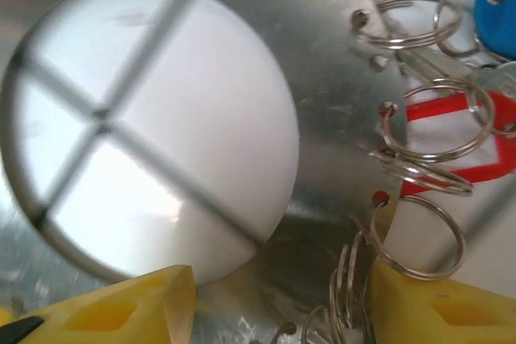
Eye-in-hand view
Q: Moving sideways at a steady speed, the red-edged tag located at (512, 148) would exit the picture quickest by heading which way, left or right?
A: right
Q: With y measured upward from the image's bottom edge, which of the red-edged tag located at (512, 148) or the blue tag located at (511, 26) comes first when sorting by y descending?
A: the blue tag
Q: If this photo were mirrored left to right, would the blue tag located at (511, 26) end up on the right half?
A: no
